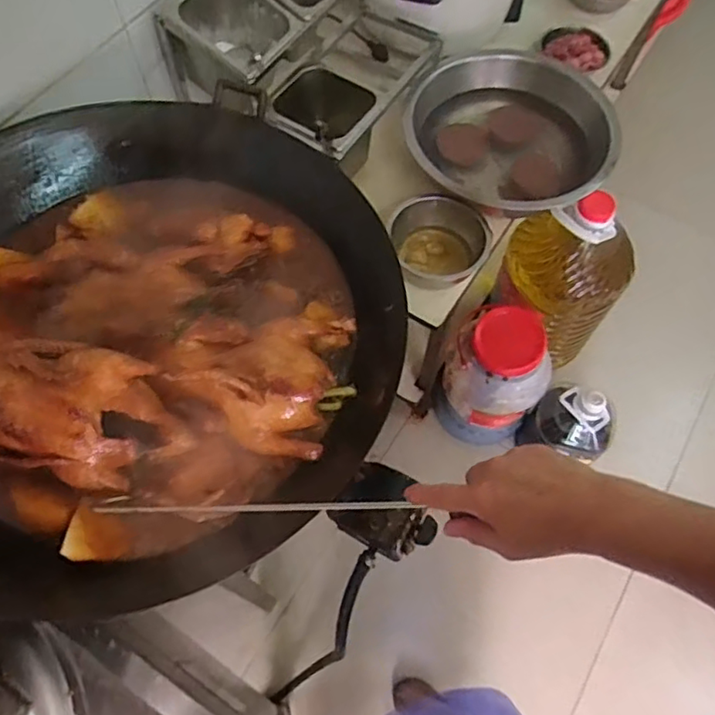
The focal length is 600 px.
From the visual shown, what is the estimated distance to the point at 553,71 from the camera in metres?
1.106

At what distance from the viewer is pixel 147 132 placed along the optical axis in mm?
772

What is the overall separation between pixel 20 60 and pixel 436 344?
2.858 ft

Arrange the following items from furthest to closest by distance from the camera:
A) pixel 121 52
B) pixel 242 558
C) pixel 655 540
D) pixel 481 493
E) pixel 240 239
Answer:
pixel 121 52
pixel 240 239
pixel 242 558
pixel 481 493
pixel 655 540

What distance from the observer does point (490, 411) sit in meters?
1.348

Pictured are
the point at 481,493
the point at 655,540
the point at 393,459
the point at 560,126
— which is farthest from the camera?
the point at 393,459

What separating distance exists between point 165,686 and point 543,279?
1.191 meters

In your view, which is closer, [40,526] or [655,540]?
[655,540]

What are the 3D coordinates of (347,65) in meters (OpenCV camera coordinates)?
(-0.022, -0.673, 1.384)

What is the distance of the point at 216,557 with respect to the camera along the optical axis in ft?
1.903

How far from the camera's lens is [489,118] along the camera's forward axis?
1.247 m

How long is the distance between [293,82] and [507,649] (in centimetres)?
126.0

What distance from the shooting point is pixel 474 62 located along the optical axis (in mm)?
1123

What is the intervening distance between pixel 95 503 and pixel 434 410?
40.87 inches

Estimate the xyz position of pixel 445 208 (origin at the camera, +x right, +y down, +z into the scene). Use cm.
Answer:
(16.1, -27.1, 109.6)

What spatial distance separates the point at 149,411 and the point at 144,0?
2.397ft

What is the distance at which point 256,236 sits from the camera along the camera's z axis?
2.621 feet

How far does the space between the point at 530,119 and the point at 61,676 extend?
118.8 centimetres

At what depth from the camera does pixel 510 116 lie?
1.218 meters

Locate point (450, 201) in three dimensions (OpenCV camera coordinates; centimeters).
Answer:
(16.9, -28.4, 109.4)

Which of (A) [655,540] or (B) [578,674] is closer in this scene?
(A) [655,540]

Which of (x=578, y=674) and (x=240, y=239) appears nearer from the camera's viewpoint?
(x=240, y=239)

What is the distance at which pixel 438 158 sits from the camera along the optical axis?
121.3cm
